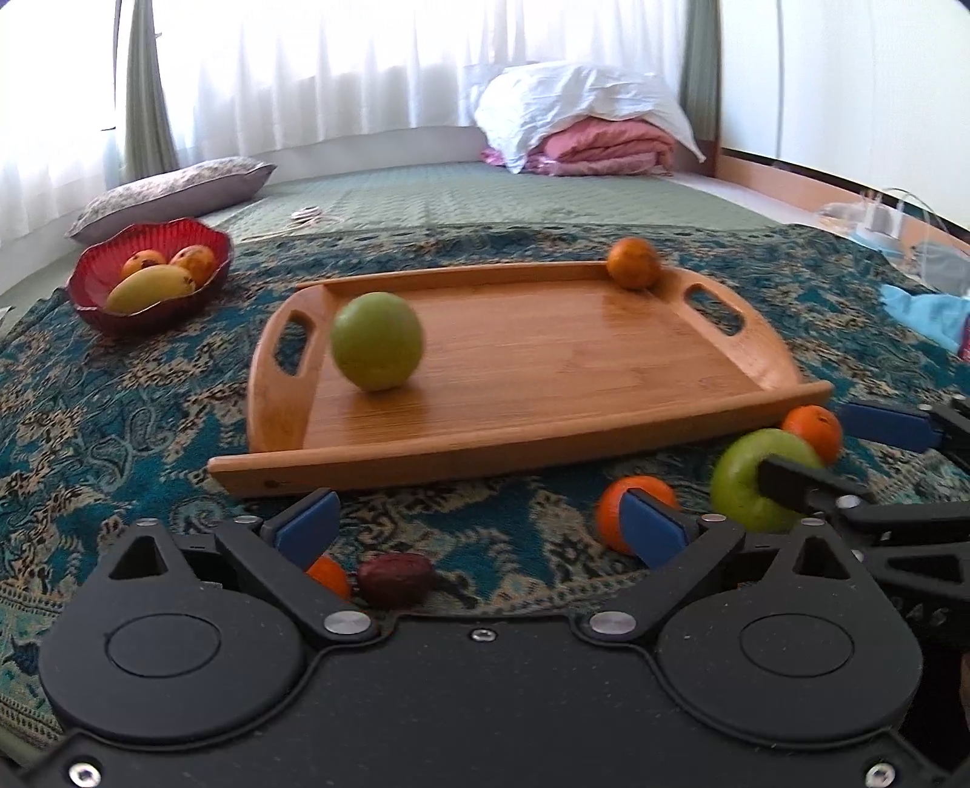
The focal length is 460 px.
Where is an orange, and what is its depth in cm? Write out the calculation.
Position in the image: (633, 262)
Edge pixels: (617, 241), (650, 290)
Size in the image = √((650 − 617)² + (290 − 241)²) = 59 px
Physical size ≈ 5.6 cm
Depth = focal length × physical size / size in the image = 460 × 5.6 / 59 = 43.7 cm
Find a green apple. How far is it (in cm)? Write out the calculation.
Position in the image: (375, 341)
Edge pixels: (369, 293), (385, 390)
Size in the image = √((385 − 369)² + (390 − 293)²) = 98 px
Physical size ≈ 5.8 cm
Depth = focal length × physical size / size in the image = 460 × 5.8 / 98 = 27.2 cm
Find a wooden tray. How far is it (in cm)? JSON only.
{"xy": [545, 376], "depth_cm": 29.4}
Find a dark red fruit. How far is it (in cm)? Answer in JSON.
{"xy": [393, 579], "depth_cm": 15.7}
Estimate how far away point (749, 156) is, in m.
1.360
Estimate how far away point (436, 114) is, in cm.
148.8
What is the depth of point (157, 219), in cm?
100.8
